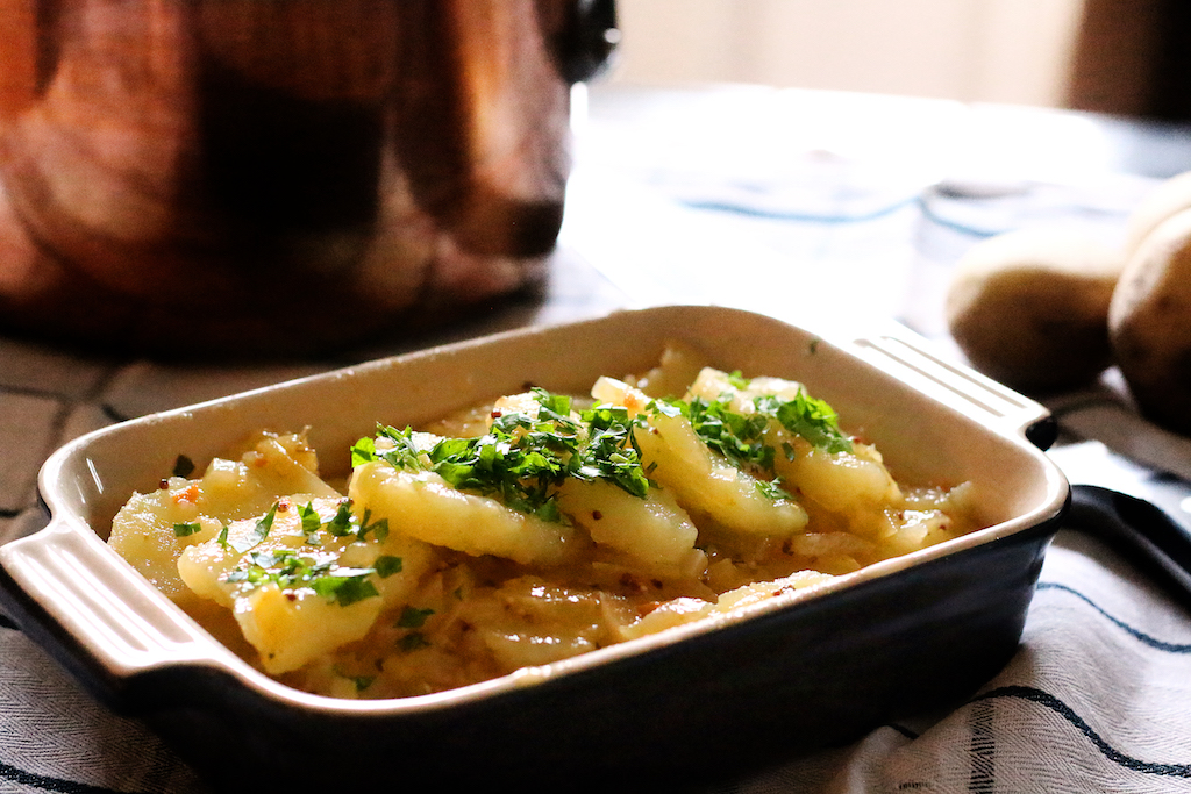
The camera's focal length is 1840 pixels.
Between the raw potato at [1035, 307] and the potato slice at [457, 515], the one that comes first in depth is the potato slice.
The camera depth at the potato salad is 35.3 cm.
Going straight from the potato salad at [527, 527] to the potato slice at [457, 515] covers 1.5 cm.
The distance separating the dish handle at [960, 386] and the raw potato at [1035, 307] is roughly 9.1 cm.
The distance between the lens and the dish handle at [960, 386] is 42.1 cm.
Pixel [169, 345] has a depth from the camera of 47.5 cm.
For pixel [532, 147] versus pixel [977, 190], closer to the camera is pixel [532, 147].
A string stretched from pixel [881, 367] to pixel [977, 190] would measure 25.5 cm.
